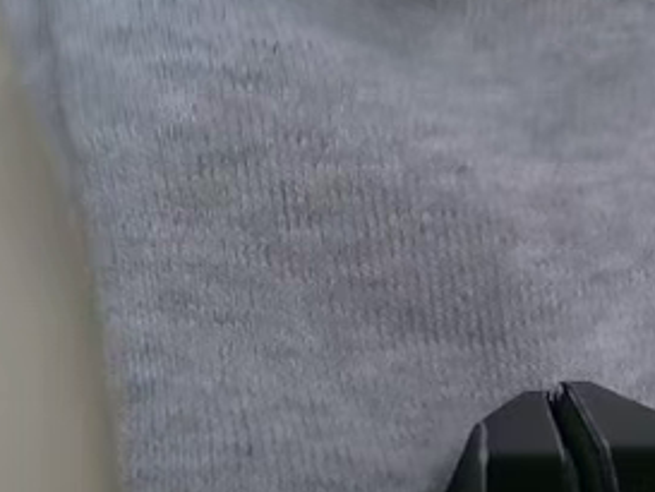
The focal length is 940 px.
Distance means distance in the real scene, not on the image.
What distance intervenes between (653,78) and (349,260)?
5.1cm

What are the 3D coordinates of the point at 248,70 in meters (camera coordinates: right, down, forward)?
(-0.008, -0.019, 0.113)

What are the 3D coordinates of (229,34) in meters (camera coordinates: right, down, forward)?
(-0.011, -0.024, 0.116)

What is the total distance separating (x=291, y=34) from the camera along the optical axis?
0.389 feet

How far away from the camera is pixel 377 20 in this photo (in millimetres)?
127

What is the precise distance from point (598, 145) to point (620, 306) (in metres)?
0.02

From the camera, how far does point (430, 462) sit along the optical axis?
0.296ft

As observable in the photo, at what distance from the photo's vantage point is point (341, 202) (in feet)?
0.34

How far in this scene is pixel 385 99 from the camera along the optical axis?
4.55 inches

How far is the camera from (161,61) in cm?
11.2

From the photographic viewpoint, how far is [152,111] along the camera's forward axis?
10.9 cm

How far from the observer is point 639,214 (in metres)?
0.11

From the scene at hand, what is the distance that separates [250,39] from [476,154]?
2.9 centimetres

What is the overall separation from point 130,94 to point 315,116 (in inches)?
0.78

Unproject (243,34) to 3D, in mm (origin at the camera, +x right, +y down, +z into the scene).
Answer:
(-9, -24, 116)

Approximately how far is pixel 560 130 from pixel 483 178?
0.050 feet

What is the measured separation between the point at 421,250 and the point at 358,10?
0.04 metres

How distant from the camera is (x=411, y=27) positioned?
12.7 cm
